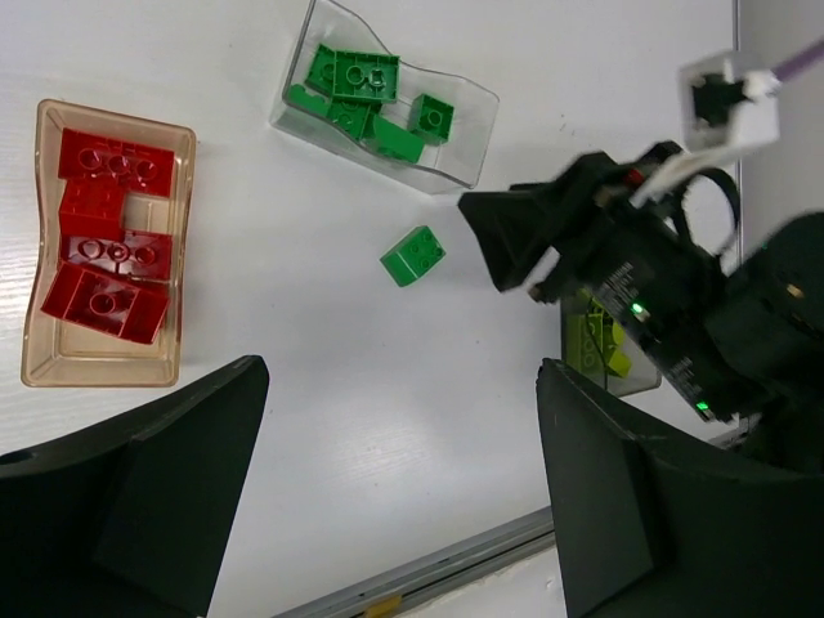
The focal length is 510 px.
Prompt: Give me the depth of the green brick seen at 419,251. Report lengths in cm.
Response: Somewhere near 43.0 centimetres.

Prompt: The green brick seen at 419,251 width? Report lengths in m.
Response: Looks like 0.034 metres.

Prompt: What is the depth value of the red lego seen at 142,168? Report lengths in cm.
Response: The camera is 33.3 centimetres from the red lego seen at 142,168.

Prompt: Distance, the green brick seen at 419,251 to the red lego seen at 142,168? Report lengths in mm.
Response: approx 213 millimetres

